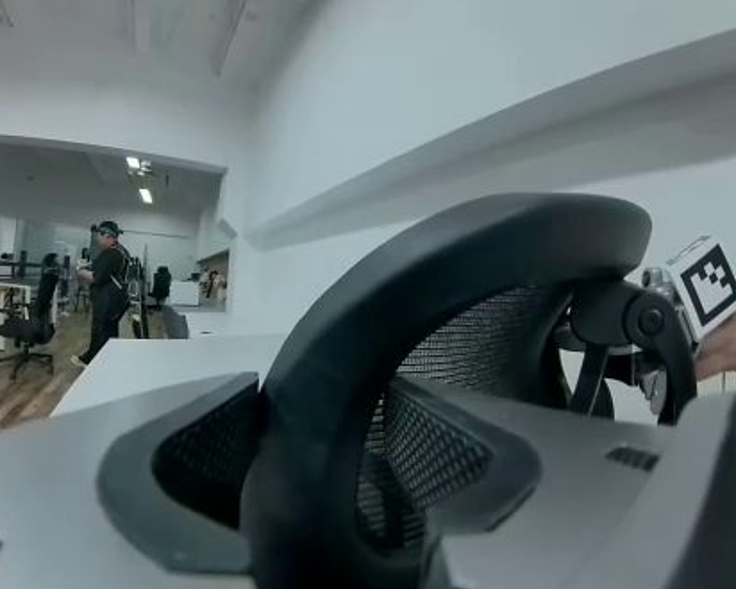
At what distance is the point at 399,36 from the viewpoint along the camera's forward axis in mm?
672

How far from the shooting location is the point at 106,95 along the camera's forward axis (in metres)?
1.24

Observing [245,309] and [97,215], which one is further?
[97,215]

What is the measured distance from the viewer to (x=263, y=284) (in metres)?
2.10

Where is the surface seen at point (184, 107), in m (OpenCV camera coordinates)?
(-1.615, -1.655, 1.709)

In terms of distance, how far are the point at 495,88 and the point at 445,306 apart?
64.1cm

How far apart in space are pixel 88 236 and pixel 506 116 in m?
6.06

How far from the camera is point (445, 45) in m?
0.55

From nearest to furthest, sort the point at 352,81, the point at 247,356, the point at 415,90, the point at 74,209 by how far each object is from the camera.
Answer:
the point at 415,90, the point at 352,81, the point at 247,356, the point at 74,209

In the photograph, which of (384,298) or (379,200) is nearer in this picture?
(384,298)

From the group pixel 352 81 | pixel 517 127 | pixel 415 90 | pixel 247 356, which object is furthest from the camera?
pixel 247 356

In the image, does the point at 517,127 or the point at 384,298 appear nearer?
the point at 384,298

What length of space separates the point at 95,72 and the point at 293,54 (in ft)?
6.18

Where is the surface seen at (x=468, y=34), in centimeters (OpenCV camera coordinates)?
(29.2, -64.6, 49.5)

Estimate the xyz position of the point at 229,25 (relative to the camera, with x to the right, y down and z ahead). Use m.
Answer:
(-1.080, -2.217, 1.375)

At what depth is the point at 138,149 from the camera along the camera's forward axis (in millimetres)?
1524

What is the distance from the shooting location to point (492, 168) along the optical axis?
679 mm

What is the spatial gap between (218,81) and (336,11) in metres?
1.68

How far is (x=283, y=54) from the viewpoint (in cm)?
154.6

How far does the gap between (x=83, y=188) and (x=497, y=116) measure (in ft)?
20.53

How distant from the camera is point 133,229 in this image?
3.82 meters

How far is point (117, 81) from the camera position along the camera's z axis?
1.26m

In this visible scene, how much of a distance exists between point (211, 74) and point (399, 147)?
2.55m
